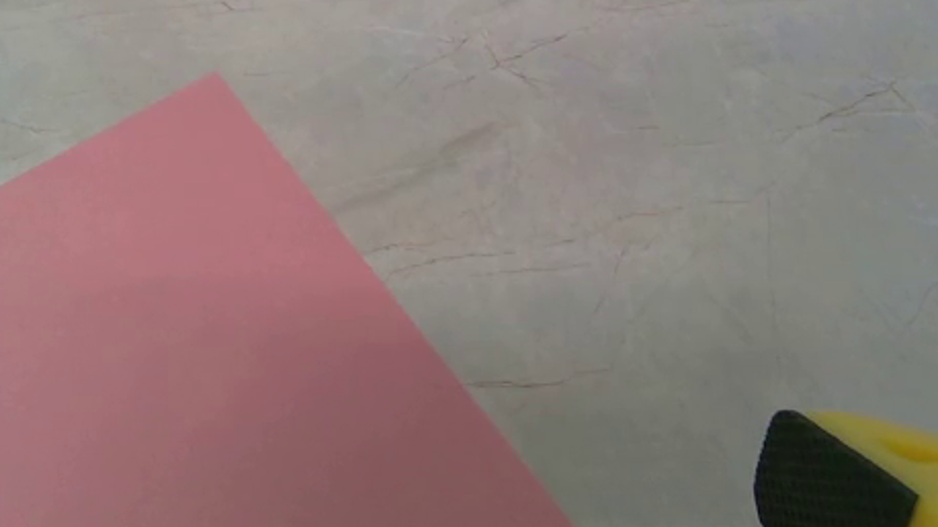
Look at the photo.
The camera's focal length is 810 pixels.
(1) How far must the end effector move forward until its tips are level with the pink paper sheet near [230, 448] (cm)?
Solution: 5.5
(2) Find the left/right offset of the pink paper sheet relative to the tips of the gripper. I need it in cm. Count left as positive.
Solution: 2.8
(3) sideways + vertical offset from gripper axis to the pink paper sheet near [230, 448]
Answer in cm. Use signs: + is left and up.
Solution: [2.8, -5.7]
